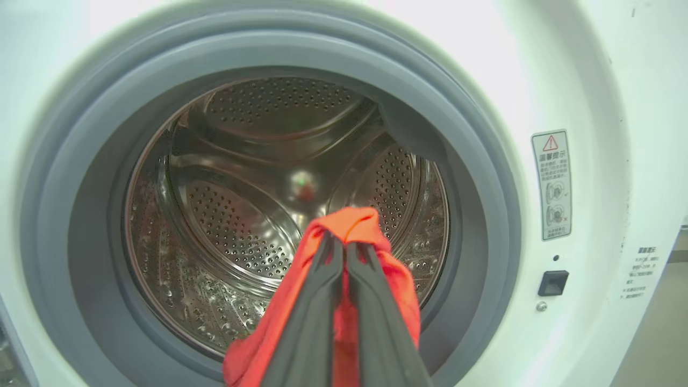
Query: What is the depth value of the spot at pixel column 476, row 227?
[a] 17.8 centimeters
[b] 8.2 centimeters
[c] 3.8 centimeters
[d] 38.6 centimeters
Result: a
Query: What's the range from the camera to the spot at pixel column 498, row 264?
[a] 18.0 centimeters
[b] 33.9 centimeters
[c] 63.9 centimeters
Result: a
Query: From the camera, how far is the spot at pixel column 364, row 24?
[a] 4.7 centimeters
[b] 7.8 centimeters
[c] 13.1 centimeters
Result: c
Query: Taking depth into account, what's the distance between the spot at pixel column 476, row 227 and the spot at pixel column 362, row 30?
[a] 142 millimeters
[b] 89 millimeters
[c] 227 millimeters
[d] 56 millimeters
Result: a
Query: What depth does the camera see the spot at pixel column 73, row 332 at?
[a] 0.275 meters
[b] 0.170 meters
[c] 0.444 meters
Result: b
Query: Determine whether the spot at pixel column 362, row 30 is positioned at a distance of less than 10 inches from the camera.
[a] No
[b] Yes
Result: b
